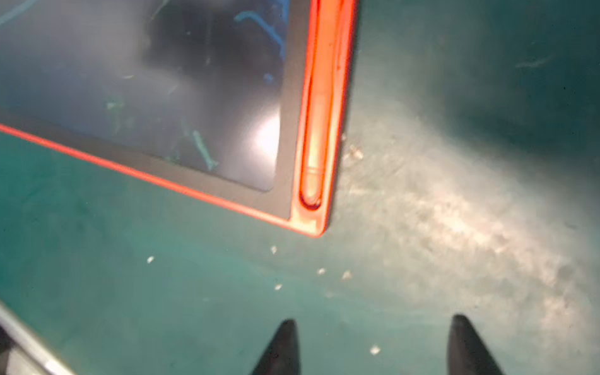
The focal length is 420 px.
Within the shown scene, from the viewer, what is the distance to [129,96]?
0.678 ft

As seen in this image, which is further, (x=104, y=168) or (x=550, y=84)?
(x=104, y=168)

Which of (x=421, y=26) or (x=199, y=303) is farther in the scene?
(x=199, y=303)

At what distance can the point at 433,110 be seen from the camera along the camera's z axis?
14.3 cm

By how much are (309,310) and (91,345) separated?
0.144m

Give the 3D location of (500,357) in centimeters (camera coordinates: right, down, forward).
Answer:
(7.6, 5.8, 16.1)

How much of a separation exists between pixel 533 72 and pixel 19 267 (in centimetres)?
29.4

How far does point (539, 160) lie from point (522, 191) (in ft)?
0.039

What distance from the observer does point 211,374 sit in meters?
0.237

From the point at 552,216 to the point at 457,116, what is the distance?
0.045 metres

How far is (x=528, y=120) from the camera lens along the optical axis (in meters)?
0.130

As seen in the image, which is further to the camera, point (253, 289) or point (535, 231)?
point (253, 289)

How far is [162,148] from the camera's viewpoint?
0.207 meters

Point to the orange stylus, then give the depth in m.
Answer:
(330, 28), 0.149 m

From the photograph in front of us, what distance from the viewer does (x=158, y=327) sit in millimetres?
245

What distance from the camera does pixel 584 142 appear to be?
124 mm

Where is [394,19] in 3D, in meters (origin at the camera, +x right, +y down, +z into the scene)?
(0.033, -0.055, 0.140)

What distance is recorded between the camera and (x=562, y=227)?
136 mm
